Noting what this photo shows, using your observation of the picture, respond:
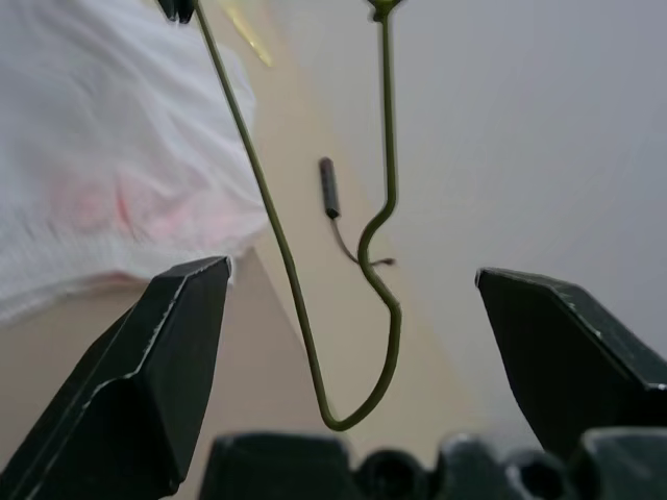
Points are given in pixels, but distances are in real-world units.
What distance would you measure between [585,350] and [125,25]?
429 mm

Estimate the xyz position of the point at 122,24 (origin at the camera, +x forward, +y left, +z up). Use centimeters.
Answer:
(36.0, 18.2, 20.0)

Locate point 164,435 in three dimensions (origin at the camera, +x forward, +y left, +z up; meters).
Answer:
(0.062, 0.025, -0.028)

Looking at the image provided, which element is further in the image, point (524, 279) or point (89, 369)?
point (524, 279)

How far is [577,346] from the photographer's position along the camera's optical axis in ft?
0.217

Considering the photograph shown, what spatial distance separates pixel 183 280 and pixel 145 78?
36.8 cm

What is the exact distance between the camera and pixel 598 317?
6.7 cm

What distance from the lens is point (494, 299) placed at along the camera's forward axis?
9.5 cm

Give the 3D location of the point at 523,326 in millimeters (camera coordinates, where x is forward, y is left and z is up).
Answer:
(81, -39, -15)

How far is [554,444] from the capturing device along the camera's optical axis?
0.072 m

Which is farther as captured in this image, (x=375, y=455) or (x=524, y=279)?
(x=524, y=279)

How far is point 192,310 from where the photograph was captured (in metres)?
0.074

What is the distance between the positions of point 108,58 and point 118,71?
0.012m

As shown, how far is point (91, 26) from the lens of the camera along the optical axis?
347mm

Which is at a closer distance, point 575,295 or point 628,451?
point 628,451

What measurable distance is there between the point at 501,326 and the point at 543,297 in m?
0.018

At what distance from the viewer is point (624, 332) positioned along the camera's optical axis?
6.4 cm

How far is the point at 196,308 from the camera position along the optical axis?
0.251ft

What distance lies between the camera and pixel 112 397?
5.6 centimetres

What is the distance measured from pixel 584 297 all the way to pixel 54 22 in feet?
1.347

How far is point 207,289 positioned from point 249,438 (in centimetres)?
4.0
